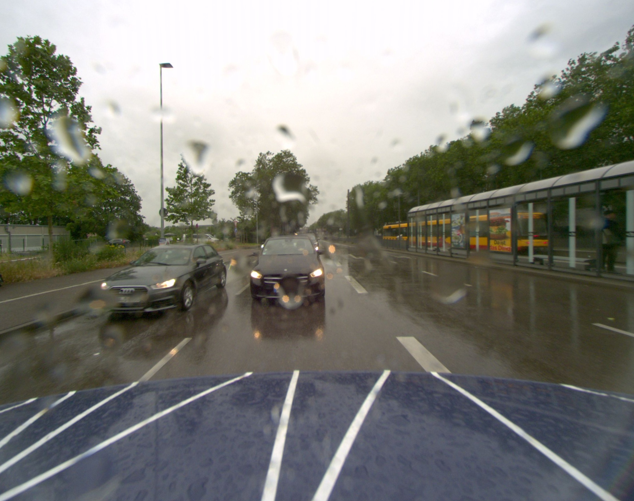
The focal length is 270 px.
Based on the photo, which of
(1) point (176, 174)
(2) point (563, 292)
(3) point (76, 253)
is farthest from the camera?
(1) point (176, 174)

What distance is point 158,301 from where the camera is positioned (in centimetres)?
492

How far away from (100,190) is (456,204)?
56.7 ft

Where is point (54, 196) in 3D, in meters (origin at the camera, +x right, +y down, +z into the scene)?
(-9.59, -1.95, 8.98)

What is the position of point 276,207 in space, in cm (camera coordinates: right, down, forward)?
(-792, -805, 4958)

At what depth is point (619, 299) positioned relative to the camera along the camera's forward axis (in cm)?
680

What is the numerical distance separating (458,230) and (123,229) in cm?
5397

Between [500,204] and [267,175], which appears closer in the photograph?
[500,204]

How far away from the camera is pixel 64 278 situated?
919 centimetres

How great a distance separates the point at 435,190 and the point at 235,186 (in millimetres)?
36885

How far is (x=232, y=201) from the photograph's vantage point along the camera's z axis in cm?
5048

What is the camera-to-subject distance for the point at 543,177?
3557 centimetres

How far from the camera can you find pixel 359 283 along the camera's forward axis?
9.15 m

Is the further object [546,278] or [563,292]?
[546,278]

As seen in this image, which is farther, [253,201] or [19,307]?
[253,201]

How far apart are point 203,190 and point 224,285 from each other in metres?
16.8

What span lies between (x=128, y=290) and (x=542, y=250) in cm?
2273

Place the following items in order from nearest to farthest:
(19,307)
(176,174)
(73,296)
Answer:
(19,307)
(73,296)
(176,174)

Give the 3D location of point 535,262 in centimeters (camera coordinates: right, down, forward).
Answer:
(779, 40, 1036)

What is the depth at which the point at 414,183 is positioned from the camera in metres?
55.6

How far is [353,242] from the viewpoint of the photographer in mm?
38586

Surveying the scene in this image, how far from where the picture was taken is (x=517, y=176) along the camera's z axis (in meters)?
35.9

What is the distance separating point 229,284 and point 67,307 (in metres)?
4.18
